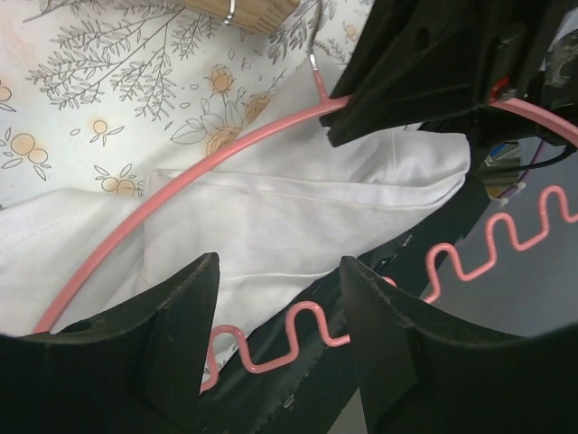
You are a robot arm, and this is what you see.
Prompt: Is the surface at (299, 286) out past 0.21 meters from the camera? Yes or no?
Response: yes

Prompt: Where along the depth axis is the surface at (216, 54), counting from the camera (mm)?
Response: roughly 256 millimeters

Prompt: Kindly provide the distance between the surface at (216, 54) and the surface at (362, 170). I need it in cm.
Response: roughly 13.6 centimeters

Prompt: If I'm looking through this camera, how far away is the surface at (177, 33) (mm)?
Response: roughly 243 millimeters

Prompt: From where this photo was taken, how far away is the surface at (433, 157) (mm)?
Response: roughly 274 millimeters

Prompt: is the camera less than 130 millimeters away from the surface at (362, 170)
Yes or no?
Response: no

